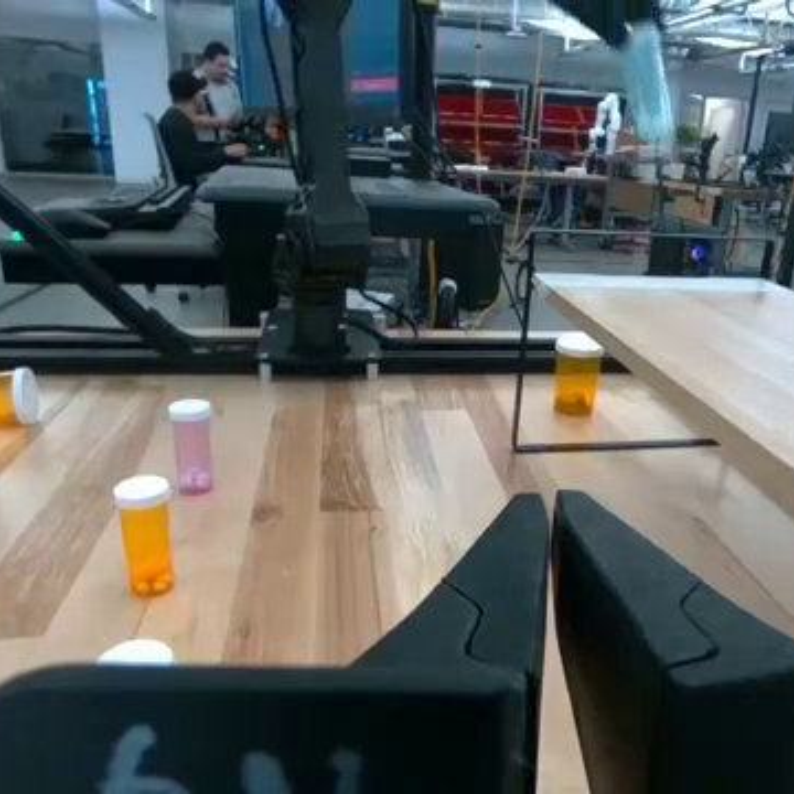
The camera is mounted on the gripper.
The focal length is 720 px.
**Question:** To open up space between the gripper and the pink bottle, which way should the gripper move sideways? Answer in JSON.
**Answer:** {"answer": "right"}

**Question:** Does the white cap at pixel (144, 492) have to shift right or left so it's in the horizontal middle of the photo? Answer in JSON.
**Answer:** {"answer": "right"}

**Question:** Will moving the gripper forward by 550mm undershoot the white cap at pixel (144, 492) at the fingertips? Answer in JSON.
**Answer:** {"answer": false}

